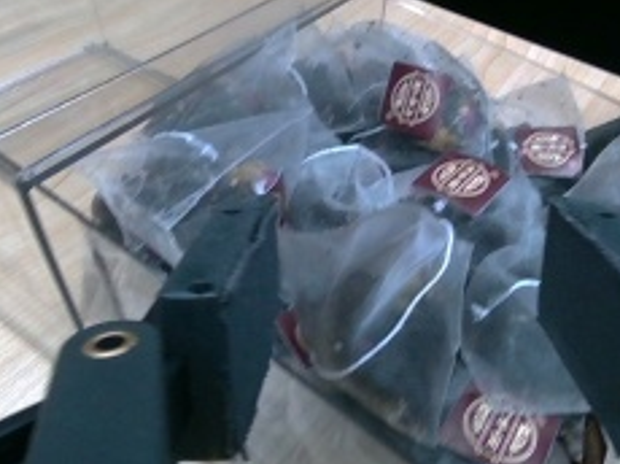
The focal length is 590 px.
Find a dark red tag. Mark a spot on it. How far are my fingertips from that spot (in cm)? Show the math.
Where the fingertips would meet: at (403, 247), depth ≈ 11.4 cm
Dark red tag: at (502, 438), depth ≈ 11.6 cm
Ahead = object depth - fingertip depth = 11.6 - 11.4 = 0.2 cm
Right of the fingertips ≈ 2.0 cm
Down from the fingertips ≈ 3.8 cm
Straight-line distance = sqrt(ahead^2 + right^2 + down^2) = sqrt(0.2^2 + 2.0^2 + 3.8^2) = 4.3 cm
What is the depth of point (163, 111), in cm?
15.0
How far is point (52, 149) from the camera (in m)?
0.133
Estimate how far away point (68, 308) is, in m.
0.155
